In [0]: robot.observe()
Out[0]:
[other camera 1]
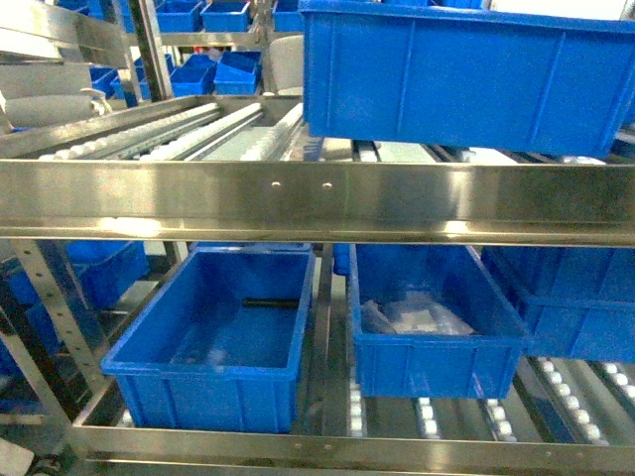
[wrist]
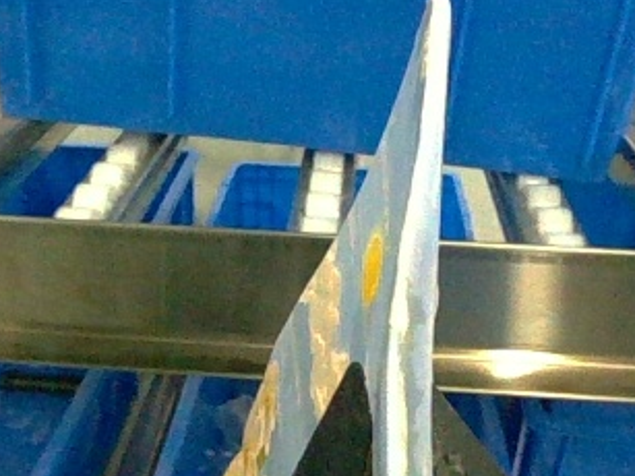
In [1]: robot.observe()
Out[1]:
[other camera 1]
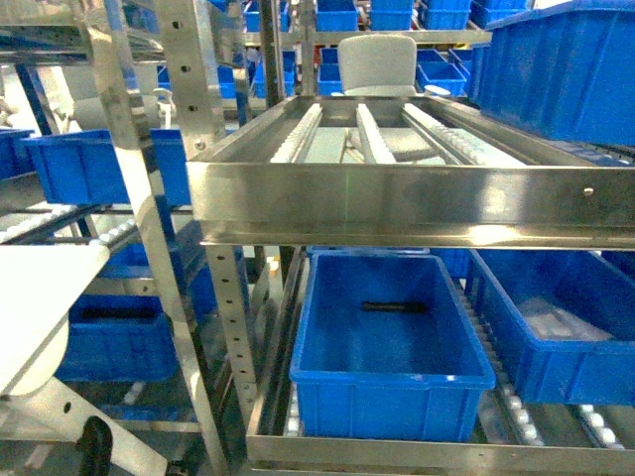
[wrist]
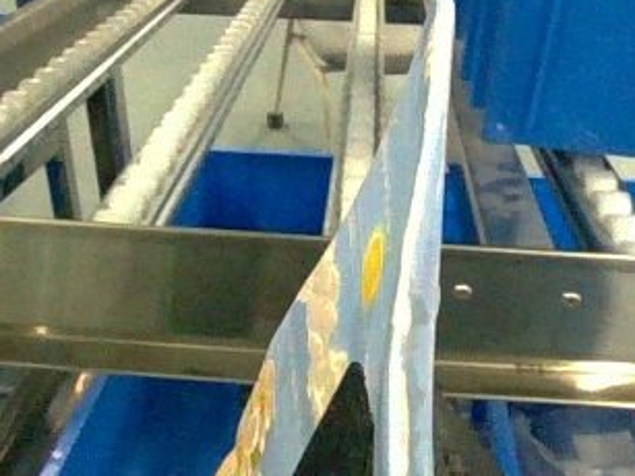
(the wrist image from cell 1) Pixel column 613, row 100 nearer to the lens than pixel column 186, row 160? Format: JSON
{"answer": true}
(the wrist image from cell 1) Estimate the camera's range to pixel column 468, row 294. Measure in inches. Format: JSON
{"answer_in": 18.2}
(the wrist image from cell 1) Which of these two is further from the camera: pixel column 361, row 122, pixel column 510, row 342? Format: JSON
{"answer": "pixel column 361, row 122"}
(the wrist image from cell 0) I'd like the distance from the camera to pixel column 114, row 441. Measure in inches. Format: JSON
{"answer_in": 41.6}
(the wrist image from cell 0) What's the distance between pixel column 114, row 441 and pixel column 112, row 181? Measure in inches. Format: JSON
{"answer_in": 23.0}
